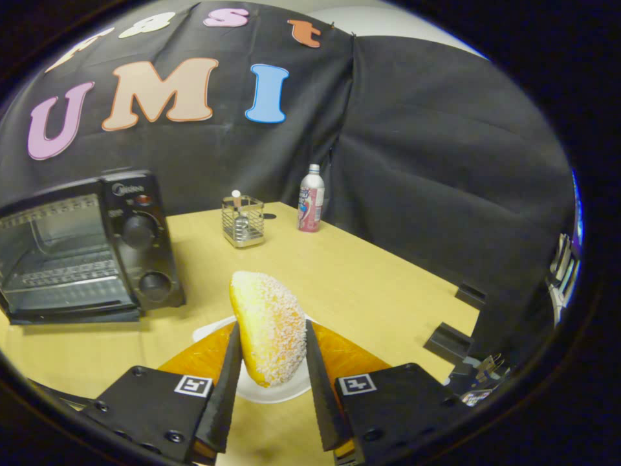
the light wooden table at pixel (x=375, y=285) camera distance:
0.347 meters
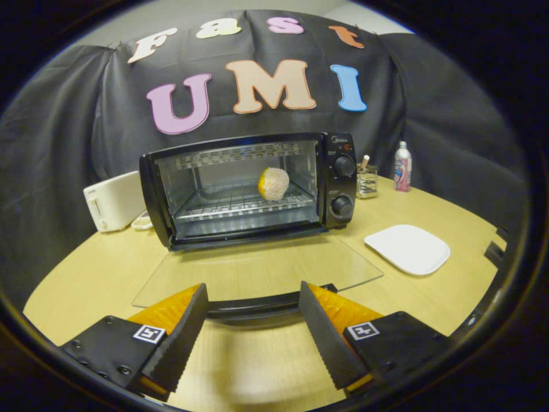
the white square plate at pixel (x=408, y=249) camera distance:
0.237 meters
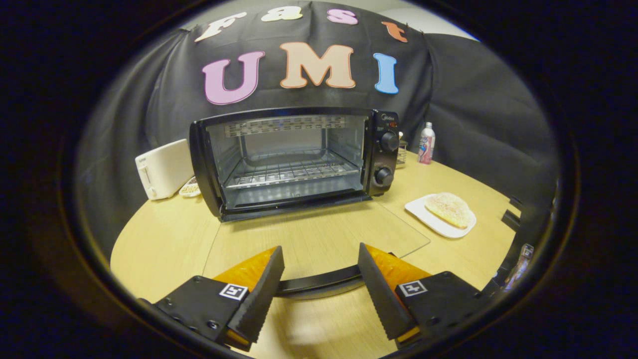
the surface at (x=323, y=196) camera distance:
0.285 meters
